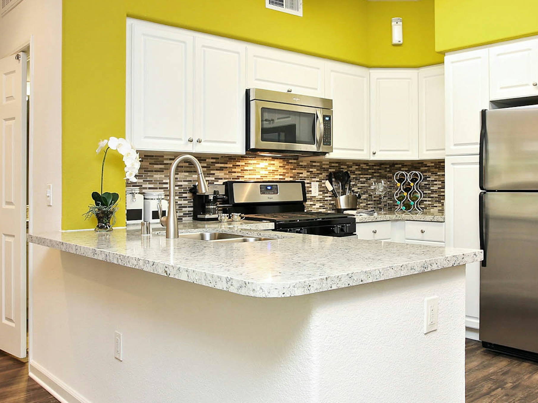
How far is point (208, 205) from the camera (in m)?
3.898
